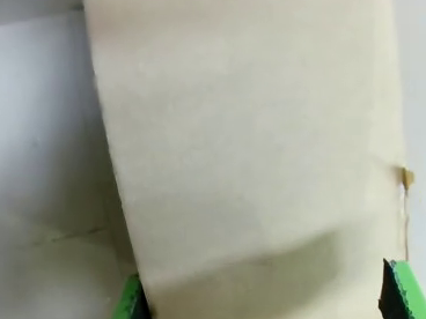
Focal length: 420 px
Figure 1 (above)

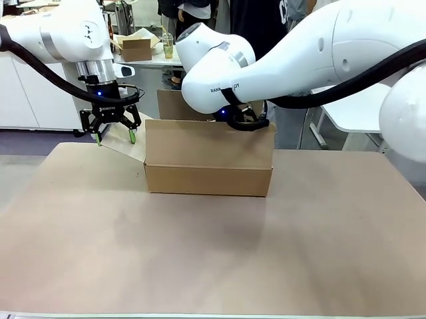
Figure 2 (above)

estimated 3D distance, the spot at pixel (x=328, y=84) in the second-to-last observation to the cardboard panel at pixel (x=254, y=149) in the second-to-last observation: 1.5 inches
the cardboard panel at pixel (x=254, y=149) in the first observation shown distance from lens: 5.6 inches
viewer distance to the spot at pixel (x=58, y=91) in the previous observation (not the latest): 8.3 inches
